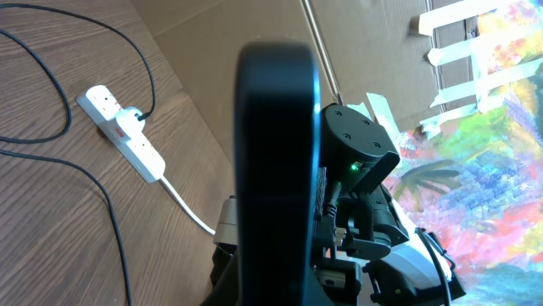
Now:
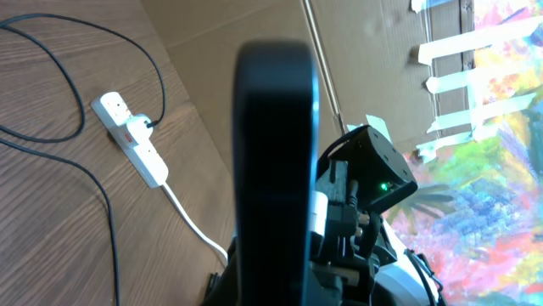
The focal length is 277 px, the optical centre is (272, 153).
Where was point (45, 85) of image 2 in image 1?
[23, 82]
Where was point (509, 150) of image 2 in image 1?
[516, 119]
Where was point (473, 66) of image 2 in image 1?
[476, 34]
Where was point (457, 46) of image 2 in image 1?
[459, 13]
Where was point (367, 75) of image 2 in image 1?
[366, 50]
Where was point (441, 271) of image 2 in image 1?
[449, 246]
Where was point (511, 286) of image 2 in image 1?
[519, 257]
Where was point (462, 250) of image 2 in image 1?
[469, 224]
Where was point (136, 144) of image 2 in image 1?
[128, 138]
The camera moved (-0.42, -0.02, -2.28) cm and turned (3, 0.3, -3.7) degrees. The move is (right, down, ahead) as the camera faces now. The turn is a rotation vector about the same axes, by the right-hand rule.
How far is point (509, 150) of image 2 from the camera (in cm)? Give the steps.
In image 1: (516, 119)
Lens distortion: small
Corrected for the turn = (516, 119) rotated by (-3, -0.3, 3.7) degrees = (514, 149)
Disparity in x = 514 − 509 = 5 px, too small to triangulate
Depth ≈ 93.0 cm
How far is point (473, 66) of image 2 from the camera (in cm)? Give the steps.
In image 1: (476, 34)
Lens distortion: small
Corrected for the turn = (476, 34) rotated by (-3, -0.3, 3.7) degrees = (476, 64)
Disparity in x = 476 − 473 = 3 px, too small to triangulate
Depth ≈ 81.5 cm
